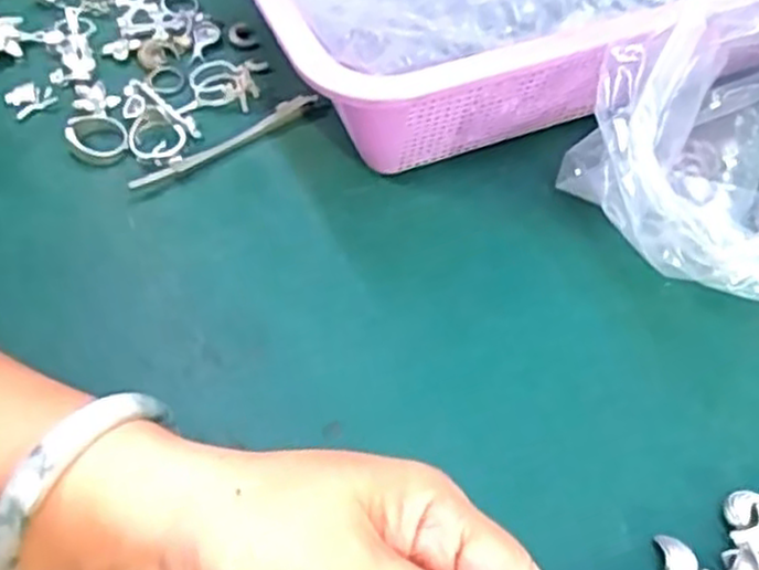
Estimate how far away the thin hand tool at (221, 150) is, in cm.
39.6
